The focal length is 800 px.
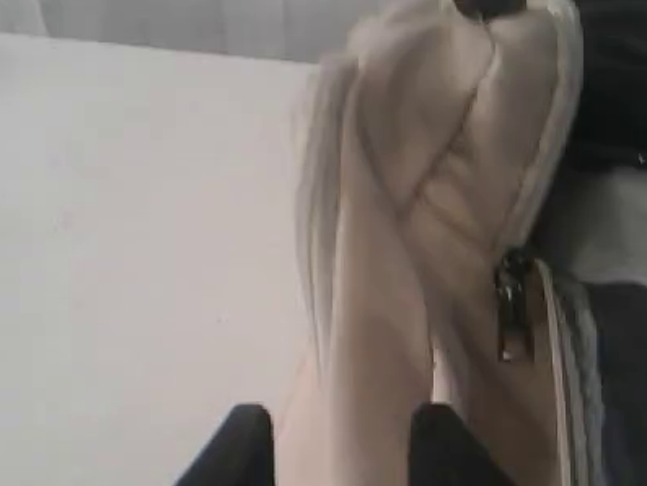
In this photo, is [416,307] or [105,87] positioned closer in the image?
[416,307]

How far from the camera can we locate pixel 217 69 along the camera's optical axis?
2.485ft

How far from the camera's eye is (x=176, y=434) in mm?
372

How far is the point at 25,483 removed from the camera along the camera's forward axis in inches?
13.68

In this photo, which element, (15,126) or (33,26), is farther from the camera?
(33,26)

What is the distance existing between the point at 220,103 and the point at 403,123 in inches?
17.53

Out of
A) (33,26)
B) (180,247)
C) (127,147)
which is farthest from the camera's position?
(33,26)

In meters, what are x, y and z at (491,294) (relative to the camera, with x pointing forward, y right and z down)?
(0.272, 0.057, 0.017)

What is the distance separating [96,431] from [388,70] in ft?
0.716

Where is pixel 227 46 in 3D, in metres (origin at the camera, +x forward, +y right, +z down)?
(0.811, -0.097, -0.198)

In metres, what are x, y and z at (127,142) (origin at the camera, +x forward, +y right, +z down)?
(0.624, -0.151, -0.078)

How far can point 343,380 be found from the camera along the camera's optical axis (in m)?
0.226

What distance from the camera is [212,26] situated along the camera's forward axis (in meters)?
0.802

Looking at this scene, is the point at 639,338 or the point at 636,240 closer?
the point at 639,338

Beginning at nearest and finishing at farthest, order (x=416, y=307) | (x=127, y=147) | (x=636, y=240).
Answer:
(x=416, y=307) → (x=636, y=240) → (x=127, y=147)

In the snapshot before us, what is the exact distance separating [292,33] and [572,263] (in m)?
0.494

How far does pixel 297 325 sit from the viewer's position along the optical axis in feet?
1.452

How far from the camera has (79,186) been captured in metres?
0.563

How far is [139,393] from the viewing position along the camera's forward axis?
0.393m

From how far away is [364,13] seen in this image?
0.772 m

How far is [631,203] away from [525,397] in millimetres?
177

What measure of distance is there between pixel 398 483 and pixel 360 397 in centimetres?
2.9

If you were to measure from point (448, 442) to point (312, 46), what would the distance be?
28.83 inches
